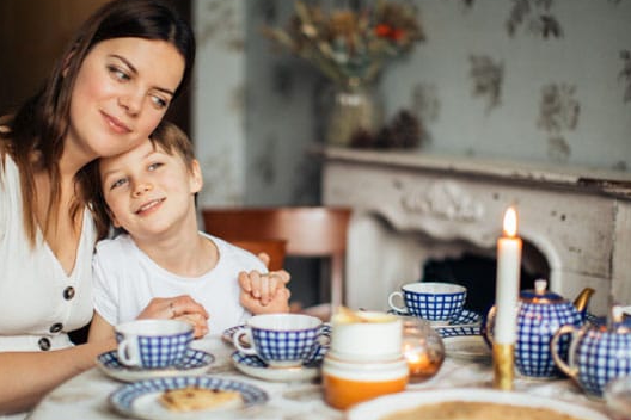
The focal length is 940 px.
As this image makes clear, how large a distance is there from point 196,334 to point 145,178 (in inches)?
14.1

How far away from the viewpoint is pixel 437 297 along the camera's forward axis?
161cm

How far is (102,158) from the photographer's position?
1.80m

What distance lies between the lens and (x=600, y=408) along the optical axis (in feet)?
4.06

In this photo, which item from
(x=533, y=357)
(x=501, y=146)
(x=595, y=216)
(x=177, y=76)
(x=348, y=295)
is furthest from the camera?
(x=348, y=295)

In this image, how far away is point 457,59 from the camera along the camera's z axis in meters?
3.15

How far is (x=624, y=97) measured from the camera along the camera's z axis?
254 cm

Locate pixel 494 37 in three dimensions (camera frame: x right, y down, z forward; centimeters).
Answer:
(57, -55, 299)

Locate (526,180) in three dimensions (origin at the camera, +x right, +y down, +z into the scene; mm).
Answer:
(568, -79, 2537)

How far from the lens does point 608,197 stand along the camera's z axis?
2.30 metres

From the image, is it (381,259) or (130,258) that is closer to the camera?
(130,258)

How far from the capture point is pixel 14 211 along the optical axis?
1624mm

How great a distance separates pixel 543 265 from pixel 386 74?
3.55 feet

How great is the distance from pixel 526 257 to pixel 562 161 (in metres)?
0.30

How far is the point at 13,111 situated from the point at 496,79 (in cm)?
168

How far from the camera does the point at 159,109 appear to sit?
173cm

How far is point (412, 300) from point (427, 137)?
1.75 m

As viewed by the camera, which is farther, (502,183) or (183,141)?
(502,183)

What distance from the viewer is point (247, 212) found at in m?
2.96

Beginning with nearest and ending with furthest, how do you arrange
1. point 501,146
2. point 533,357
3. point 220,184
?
point 533,357 < point 501,146 < point 220,184

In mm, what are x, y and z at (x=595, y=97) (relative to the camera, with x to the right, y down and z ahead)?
(783, -316, 2632)

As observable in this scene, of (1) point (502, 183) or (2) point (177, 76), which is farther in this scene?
(1) point (502, 183)

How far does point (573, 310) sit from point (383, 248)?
2172mm
